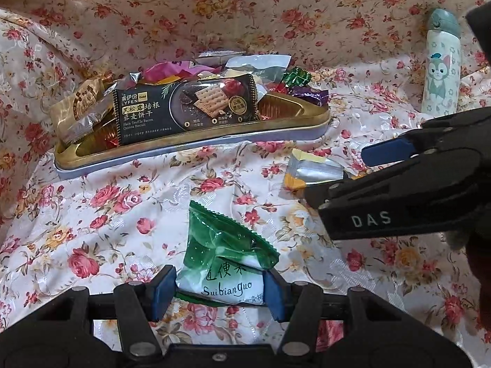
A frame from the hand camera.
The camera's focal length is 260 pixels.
[request] Tell me how wide the green packet at (226,259) is. A rough figure will do.
[reply] 5cm
[request] When you look at this picture and think about how far things are from the camera, which would you say is nearer, the gold tray or the green packet at (226,259)?
[reply] the green packet
